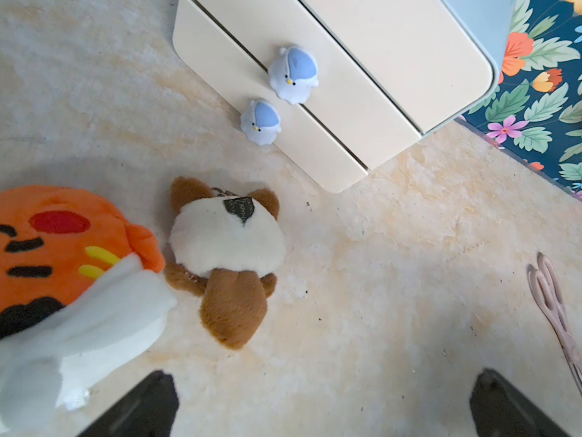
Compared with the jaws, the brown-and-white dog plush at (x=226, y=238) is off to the left.
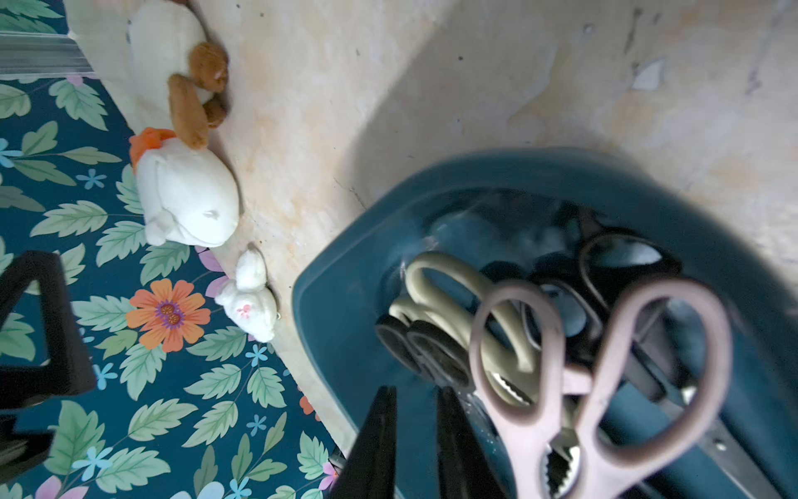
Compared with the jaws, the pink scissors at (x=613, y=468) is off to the right.
